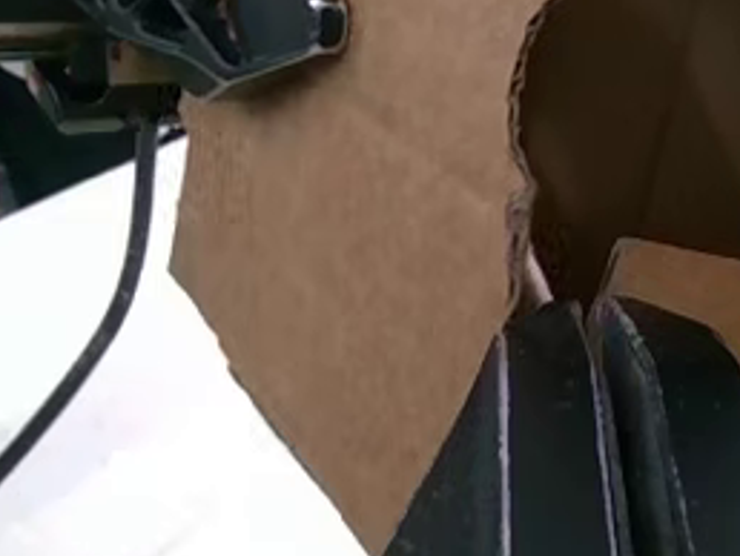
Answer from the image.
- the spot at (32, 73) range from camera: 7.4 inches
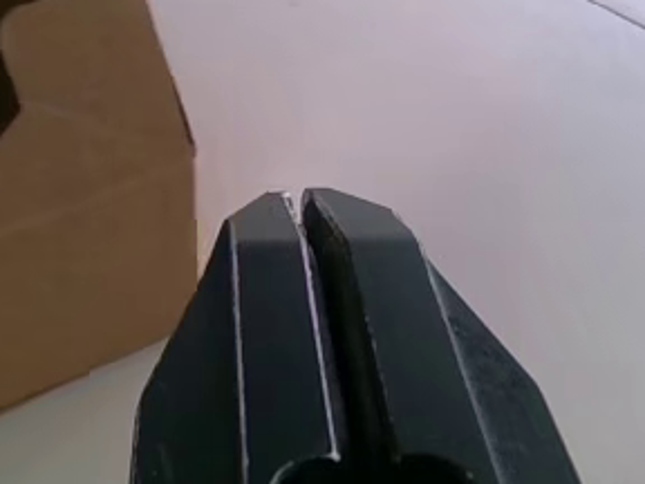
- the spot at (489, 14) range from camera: 10.7 inches
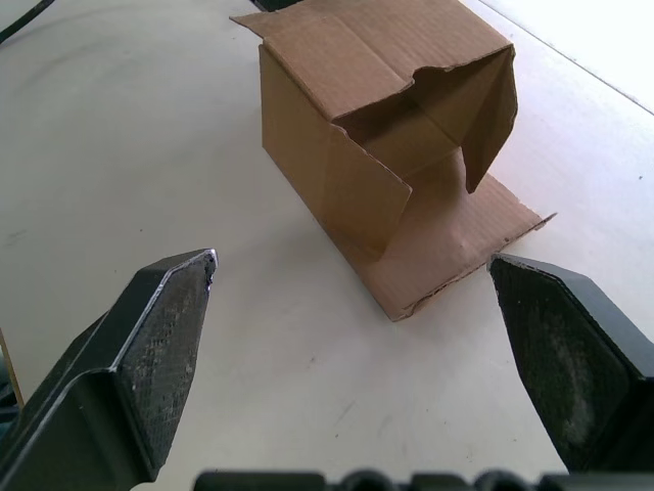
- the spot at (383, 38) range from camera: 7.2 inches
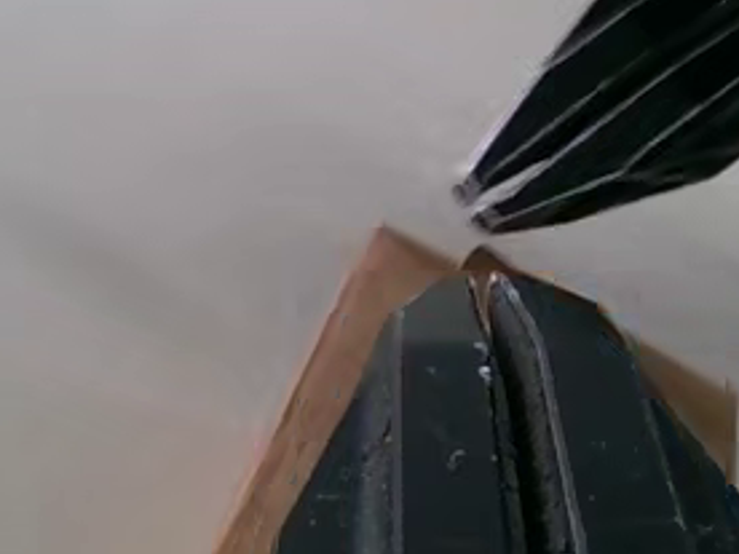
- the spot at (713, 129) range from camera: 5.4 inches
